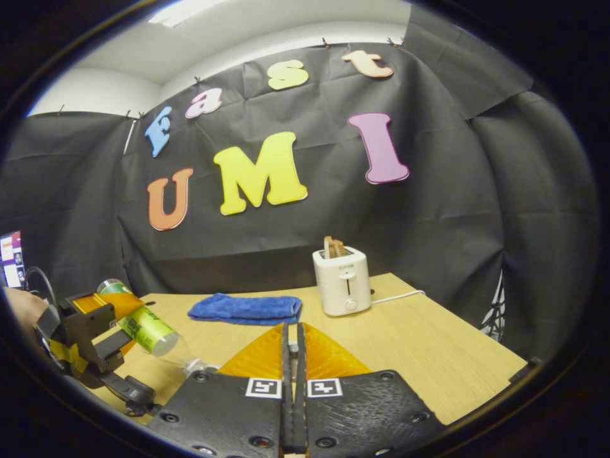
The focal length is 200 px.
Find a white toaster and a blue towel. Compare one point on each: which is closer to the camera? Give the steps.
White toaster: pixel (342, 272), depth ≈ 44.6 cm
Blue towel: pixel (240, 310), depth ≈ 50.4 cm
Comparison: 44.6 < 50.4
Closer to the camera: white toaster
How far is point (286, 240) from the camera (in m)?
0.70
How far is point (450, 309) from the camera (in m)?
0.57
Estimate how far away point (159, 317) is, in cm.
51.9
